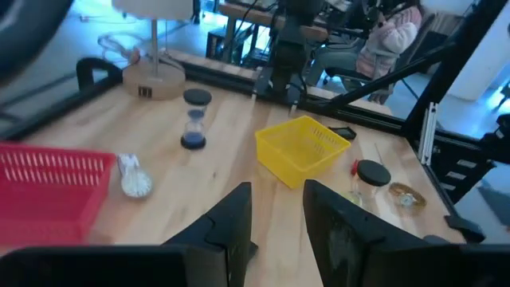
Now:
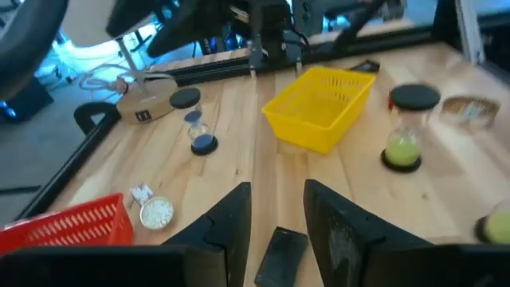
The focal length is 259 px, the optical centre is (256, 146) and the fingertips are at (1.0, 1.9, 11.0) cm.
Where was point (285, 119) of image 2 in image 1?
[271, 148]
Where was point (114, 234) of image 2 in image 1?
[98, 188]
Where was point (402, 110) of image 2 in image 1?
[360, 178]
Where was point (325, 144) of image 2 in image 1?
[294, 181]
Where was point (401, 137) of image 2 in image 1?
[352, 198]
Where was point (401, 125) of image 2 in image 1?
[356, 189]
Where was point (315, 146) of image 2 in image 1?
[285, 179]
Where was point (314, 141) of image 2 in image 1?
[287, 175]
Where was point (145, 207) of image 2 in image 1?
[128, 175]
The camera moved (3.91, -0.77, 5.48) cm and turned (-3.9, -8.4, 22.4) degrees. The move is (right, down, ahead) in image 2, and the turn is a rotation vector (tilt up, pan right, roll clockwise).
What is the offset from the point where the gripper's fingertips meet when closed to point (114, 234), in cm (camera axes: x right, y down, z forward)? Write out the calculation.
Same point in image 1: (98, 188)
Lens distortion: small
Without the rotation = (98, 188) rotated by (3.9, 8.4, -22.4) degrees = (169, 214)
Disparity in x = 169 - 114 = 55 px
Pixels from centre = 169 - 256 = -87 px
Depth = (focal length × move right - pixels from centre × move ahead) / disparity = (259 × 3.91 - (-87) × 5.48) / 55 = (1012.69 - (-476.76)) / 55 = 1489.45 / 55 = 27.1 cm
Right of the camera ≈ -15.1 cm
Down from the camera ≈ 9.4 cm
Offset = (right, down, depth) - fingertips = (-15.1, 9.4, 27.1) - (1.0, 1.9, 11.0) = (-16.1, 7.5, 16.1) cm
If I closed now, would that point be between the fingertips? no
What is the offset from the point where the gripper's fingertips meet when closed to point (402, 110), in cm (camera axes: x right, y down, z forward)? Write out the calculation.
Same point in image 1: (360, 178)
Lens distortion: small
Without the rotation = (360, 178) rotated by (3.9, 8.4, -22.4) degrees = (408, 110)
Disparity in x = 408 - 402 = 6 px, too small to triangulate
Depth by eye ≈ 26.9 cm
Right of the camera = (x - centre x) × depth / focal length = (402 - 256) × 26.9 / 259 = 15.2 cm
Down from the camera = (y - centre y) × depth / focal length = (110 - 146) × 26.9 / 259 = -3.7 cm
Offset = (right, down, depth) - fingertips = (15.2, -3.7, 26.9) - (1.0, 1.9, 11.0) = (14.2, -5.6, 15.9) cm
If I closed now, would that point be between the fingertips? no
